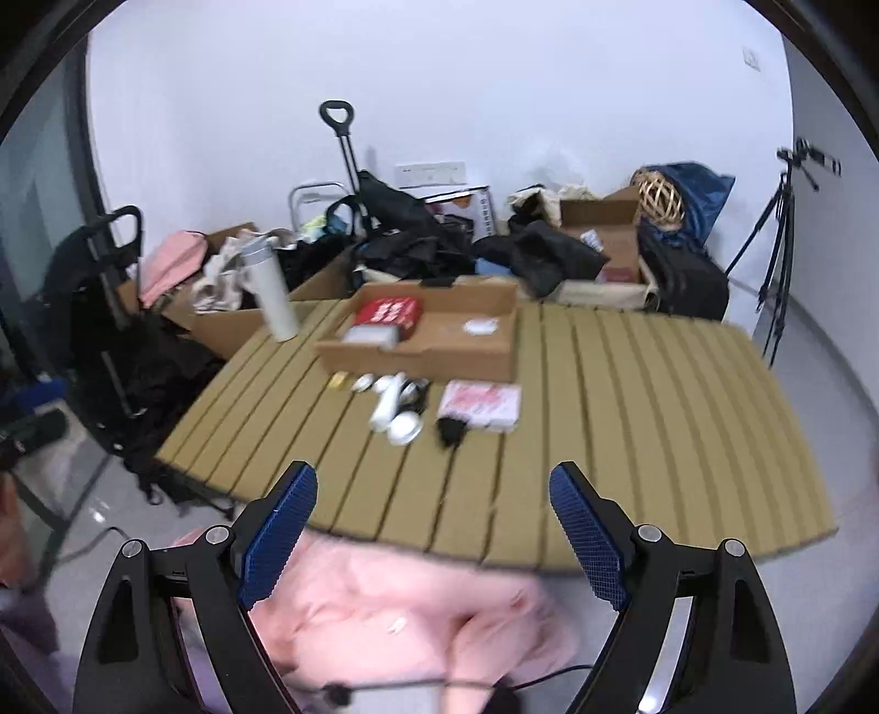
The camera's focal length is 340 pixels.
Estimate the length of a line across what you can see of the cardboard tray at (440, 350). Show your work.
Actual size: about 32.9 cm
Edges: (329, 326), (514, 332)
Apparent size = sqrt((514 - 329)^2 + (332 - 326)^2) = 185 px
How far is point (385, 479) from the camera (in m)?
0.398
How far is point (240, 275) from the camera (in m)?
0.810
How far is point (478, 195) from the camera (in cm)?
97.0
